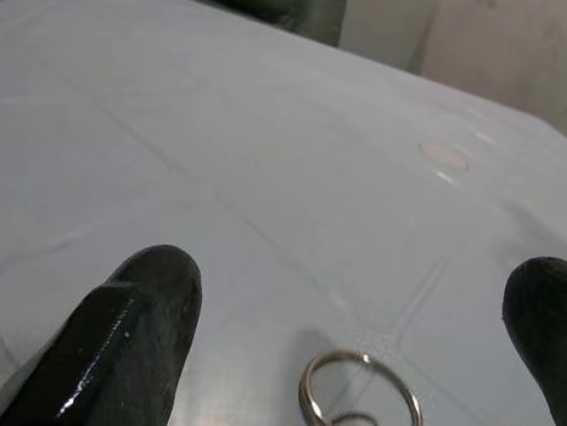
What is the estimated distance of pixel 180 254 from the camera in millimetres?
99

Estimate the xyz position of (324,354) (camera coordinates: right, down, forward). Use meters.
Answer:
(0.015, 0.050, 0.171)

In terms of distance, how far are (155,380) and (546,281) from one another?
7.0 centimetres

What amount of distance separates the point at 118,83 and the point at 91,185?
0.140 m

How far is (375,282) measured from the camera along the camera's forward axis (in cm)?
22.3

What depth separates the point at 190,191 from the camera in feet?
0.785

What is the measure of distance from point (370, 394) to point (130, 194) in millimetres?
134

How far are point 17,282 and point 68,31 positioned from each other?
0.998 feet

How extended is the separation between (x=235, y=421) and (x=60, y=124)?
18.7 cm

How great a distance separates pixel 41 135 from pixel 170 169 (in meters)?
0.061

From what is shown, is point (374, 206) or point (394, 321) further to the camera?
point (374, 206)

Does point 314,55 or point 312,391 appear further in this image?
point 314,55

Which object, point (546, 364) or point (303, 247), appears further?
point (303, 247)

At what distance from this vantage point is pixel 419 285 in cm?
23.3

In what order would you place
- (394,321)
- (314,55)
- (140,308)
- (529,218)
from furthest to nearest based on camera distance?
(314,55), (529,218), (394,321), (140,308)

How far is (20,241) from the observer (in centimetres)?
17.5

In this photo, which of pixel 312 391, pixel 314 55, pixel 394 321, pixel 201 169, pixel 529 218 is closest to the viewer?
pixel 312 391

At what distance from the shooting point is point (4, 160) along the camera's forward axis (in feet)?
0.703

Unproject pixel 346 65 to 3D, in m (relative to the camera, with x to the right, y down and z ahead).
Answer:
(0.086, -0.202, 0.670)

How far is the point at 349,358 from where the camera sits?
17.5 cm

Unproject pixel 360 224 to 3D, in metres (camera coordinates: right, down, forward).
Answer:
(0.043, 0.006, 0.268)

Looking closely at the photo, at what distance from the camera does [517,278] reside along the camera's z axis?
3.74 inches

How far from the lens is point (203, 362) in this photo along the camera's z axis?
154 millimetres
